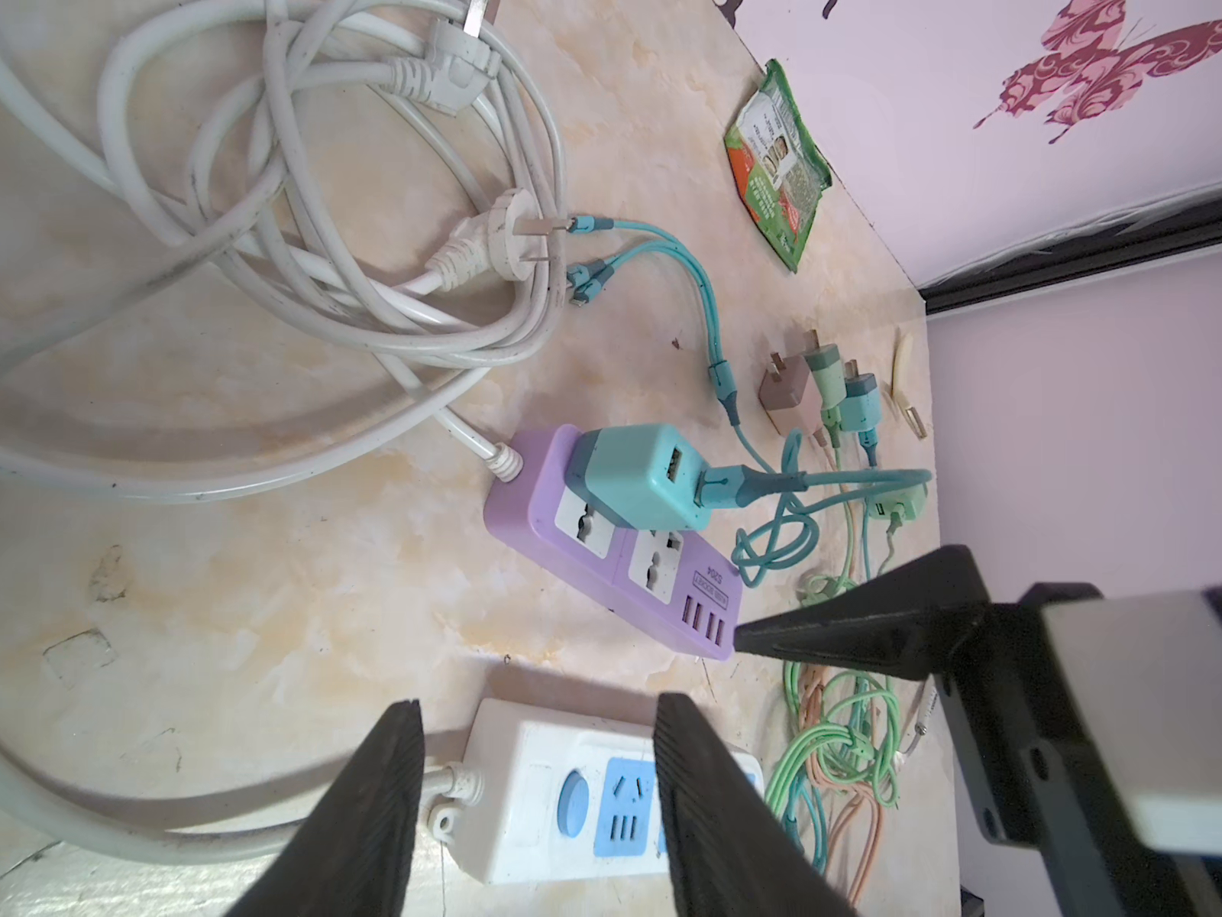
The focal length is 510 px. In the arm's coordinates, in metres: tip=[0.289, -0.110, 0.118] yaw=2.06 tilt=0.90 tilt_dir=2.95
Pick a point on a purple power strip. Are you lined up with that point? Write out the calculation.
Purple power strip: pixel (688, 619)
Going straight down, the gripper lands at: (333, 643)
Error right in the picture ≈ 0.165 m
Error up in the picture ≈ -0.004 m
Picture right, in the arm's axes = (cos(yaw), sin(yaw)) = (cos(2.06), sin(2.06)) = (-0.470, 0.883)
Picture up, in the arm's axes = (-sin(yaw), cos(yaw)) = (-0.883, -0.470)
Move = error right × picture right + error up × picture up = 0.165 × (-0.470, 0.883) + (-0.004) × (-0.883, -0.470) = (-0.074, 0.148) m
Target = tip + move = (0.289, -0.110) + (-0.074, 0.148) = (0.215, 0.038) m
Distance to move = √((-0.074)² + 0.148²) = 0.165 m
Lined up (within 0.02 m)? 0.165 ≥ 0.02, so no
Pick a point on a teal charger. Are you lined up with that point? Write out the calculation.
Teal charger: pixel (637, 466)
Going straight down, the gripper lands at: (333, 643)
Error right in the picture ≈ 0.080 m
Error up in the picture ≈ 0.057 m
Picture right, in the arm's axes = (cos(yaw), sin(yaw)) = (cos(2.06), sin(2.06)) = (-0.470, 0.883)
Picture up, in the arm's axes = (-sin(yaw), cos(yaw)) = (-0.883, -0.470)
Move = error right × picture right + error up × picture up = 0.080 × (-0.470, 0.883) + 0.057 × (-0.883, -0.470) = (-0.088, 0.044) m
Target = tip + move = (0.289, -0.110) + (-0.088, 0.044) = (0.201, -0.066) m
Distance to move = √((-0.088)² + 0.044²) = 0.098 m
Lined up (within 0.02 m)? 0.098 ≥ 0.02, so no
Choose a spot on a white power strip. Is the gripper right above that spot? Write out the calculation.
White power strip: pixel (565, 813)
Going straight down, the gripper lands at: (333, 643)
Error right in the picture ≈ 0.082 m
Error up in the picture ≈ -0.063 m
Picture right, in the arm's axes = (cos(yaw), sin(yaw)) = (cos(2.06), sin(2.06)) = (-0.470, 0.883)
Picture up, in the arm's axes = (-sin(yaw), cos(yaw)) = (-0.883, -0.470)
Move = error right × picture right + error up × picture up = 0.082 × (-0.470, 0.883) + (-0.063) × (-0.883, -0.470) = (0.017, 0.102) m
Target = tip + move = (0.289, -0.110) + (0.017, 0.102) = (0.306, -0.008) m
Distance to move = √(0.017² + 0.102²) = 0.103 m
Lined up (within 0.02 m)? 0.103 ≥ 0.02, so no
